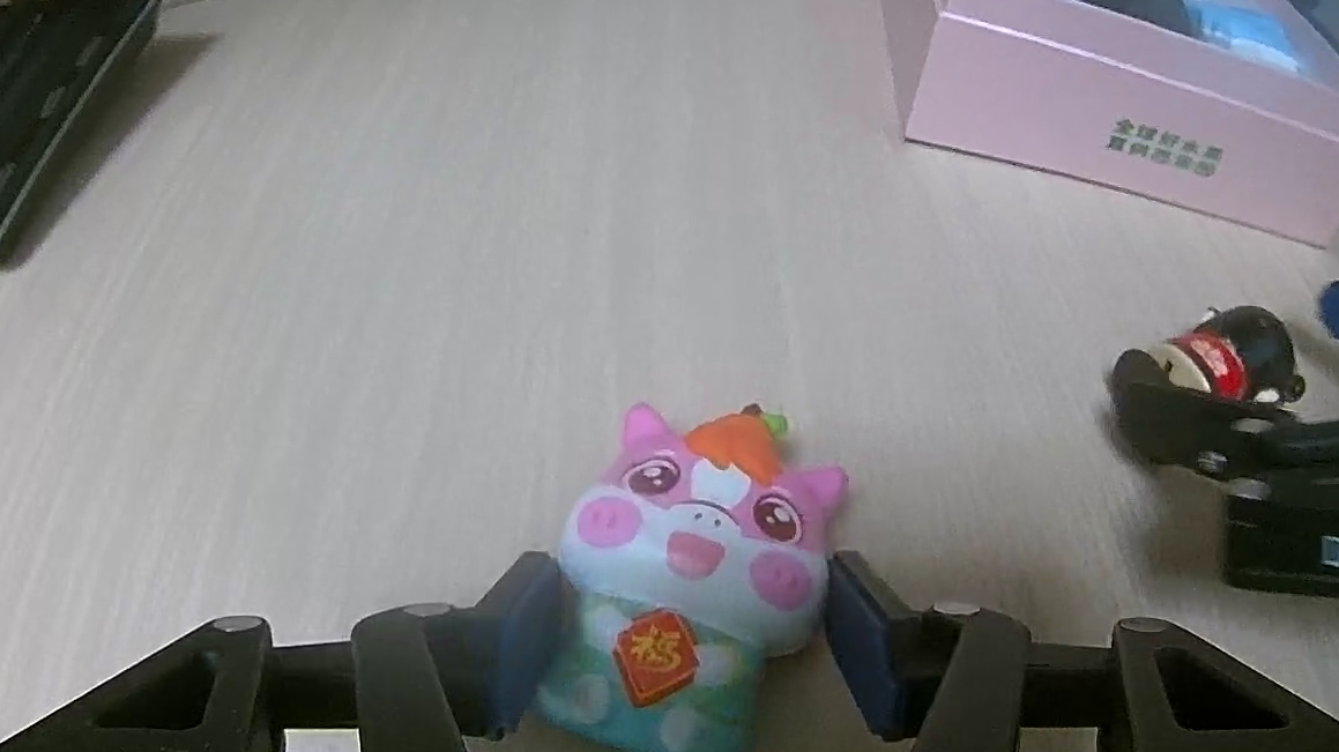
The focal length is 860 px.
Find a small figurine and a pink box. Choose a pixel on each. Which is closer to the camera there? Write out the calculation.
Small figurine: pixel (693, 550), depth ≈ 13.1 cm
Pink box: pixel (1002, 71), depth ≈ 26.7 cm
Depths: 13.1 < 26.7
Answer: small figurine
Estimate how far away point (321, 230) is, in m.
0.236
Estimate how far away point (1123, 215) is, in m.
0.283
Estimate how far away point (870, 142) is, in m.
0.293
